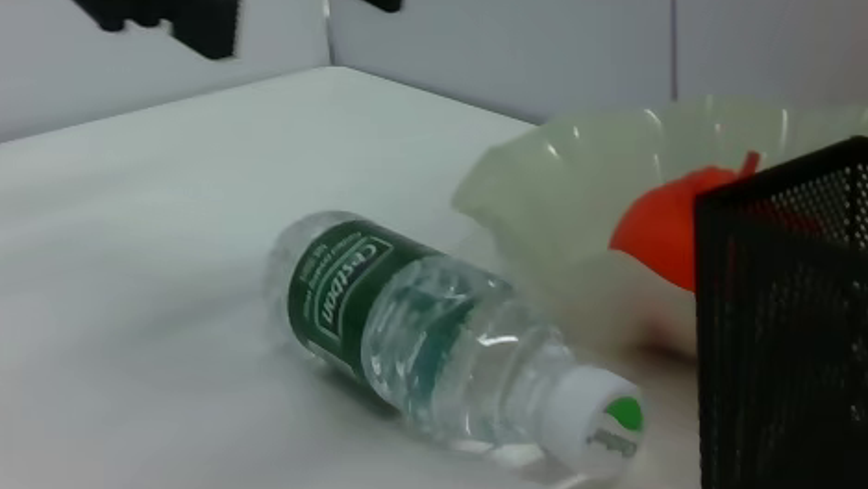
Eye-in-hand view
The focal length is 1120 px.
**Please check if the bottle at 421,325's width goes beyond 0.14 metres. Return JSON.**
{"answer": false}

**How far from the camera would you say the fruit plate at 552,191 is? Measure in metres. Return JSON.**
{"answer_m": 0.539}

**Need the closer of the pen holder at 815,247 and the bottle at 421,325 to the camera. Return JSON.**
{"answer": "pen holder"}

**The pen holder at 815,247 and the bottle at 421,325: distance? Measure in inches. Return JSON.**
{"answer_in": 5.8}

